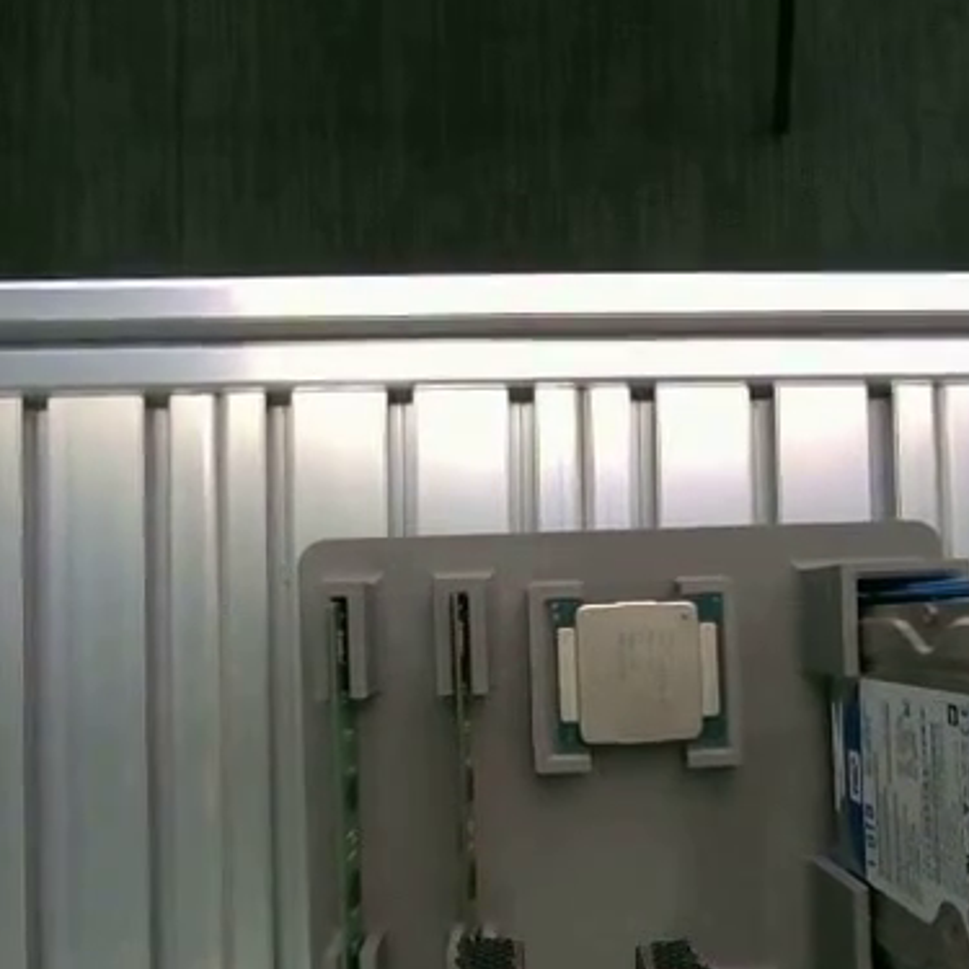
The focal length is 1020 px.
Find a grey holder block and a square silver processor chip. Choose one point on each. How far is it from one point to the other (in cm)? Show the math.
Grey holder block: at (828, 585), depth ≈ 30.3 cm
Square silver processor chip: at (639, 649), depth ≈ 31.3 cm
Difference across the image ≈ 5.9 cm
Depth difference = 31.3 - 30.3 = 1.0 cm
Total distance = sqrt(difference across the image^2 + depth difference^2) = sqrt(5.9^2 + 1.0^2) = 6.0 cm
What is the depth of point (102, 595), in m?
0.33
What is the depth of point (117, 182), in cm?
118.3
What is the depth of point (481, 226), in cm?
119.7
